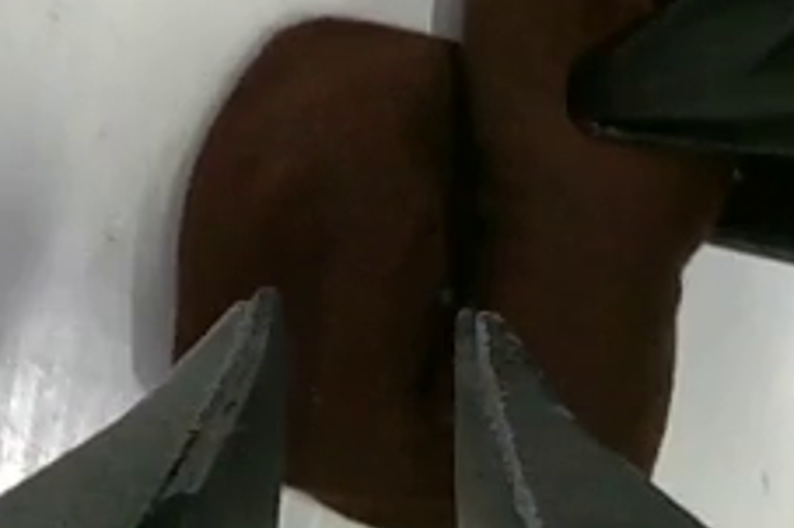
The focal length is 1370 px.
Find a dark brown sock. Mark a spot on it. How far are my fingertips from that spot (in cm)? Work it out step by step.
Where the fingertips would meet: pixel (370, 339), depth ≈ 14.9 cm
Dark brown sock: pixel (316, 201), depth ≈ 21.3 cm
Ahead = object depth - fingertip depth = 21.3 - 14.9 = 6.4 cm
Right of the fingertips ≈ -1.1 cm
Down from the fingertips ≈ -1.4 cm
Straight-line distance = sqrt(ahead^2 + right^2 + down^2) = sqrt(6.4^2 + (-1.1)^2 + (-1.4)^2) = 6.6 cm
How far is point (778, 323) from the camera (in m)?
0.293
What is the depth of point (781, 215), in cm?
22.9
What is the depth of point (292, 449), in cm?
21.0
